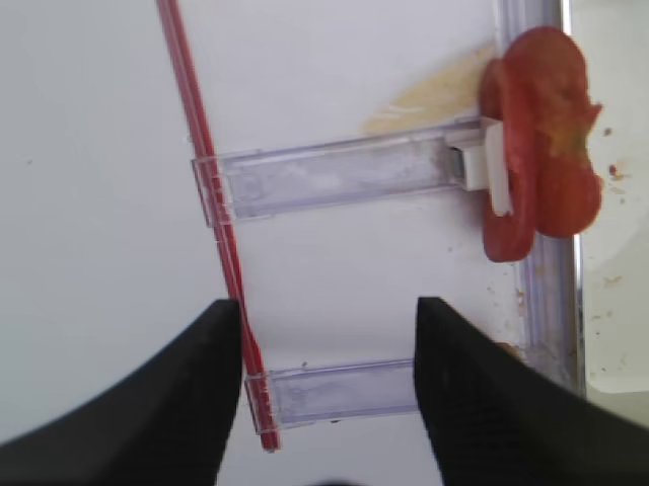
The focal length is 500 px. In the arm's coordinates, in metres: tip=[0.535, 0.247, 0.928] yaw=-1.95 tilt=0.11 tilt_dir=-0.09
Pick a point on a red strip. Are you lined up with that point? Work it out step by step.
Red strip: pixel (204, 147)
Where the gripper would land: (333, 195)
Offset right in the image: about -0.071 m
Offset up in the image: about 0.026 m
Image right, in the arm's axes = (cos(yaw), sin(yaw)) = (cos(-1.95), sin(-1.95)) = (-0.370, -0.929)
Image up, in the arm's axes = (-sin(yaw), cos(yaw)) = (0.929, -0.370)
Move = offset right * image right + offset up * image up = -0.071 * (-0.370, -0.929) + 0.026 * (0.929, -0.370) = (0.050, 0.056) m
Goal = tip + move = (0.535, 0.247) + (0.050, 0.056) = (0.585, 0.303) m
Length of the move = sqrt(0.050^2 + 0.056^2) = 0.075 m
Lined up (within 0.02 m)? 0.075 >= 0.02, so no
